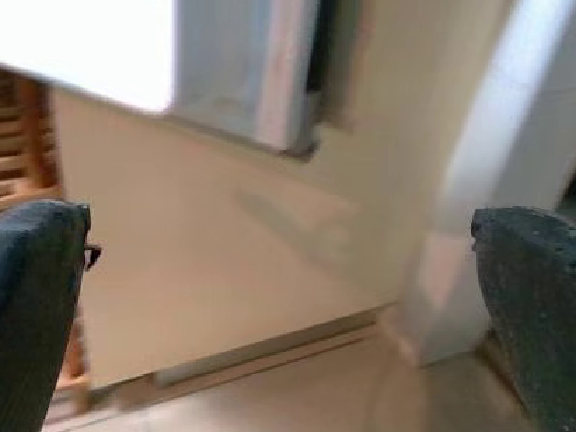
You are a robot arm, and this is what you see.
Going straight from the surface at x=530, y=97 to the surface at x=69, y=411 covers 776 millimetres.
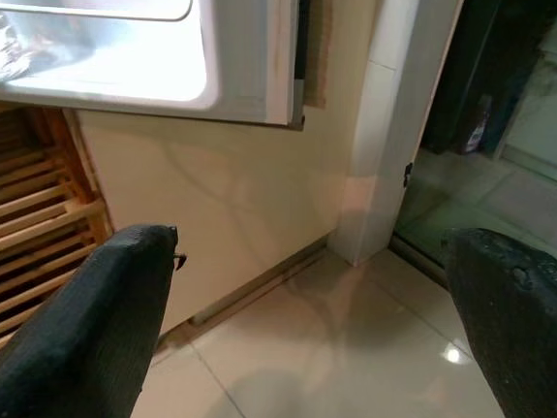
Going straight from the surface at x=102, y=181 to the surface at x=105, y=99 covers 227 millimetres.
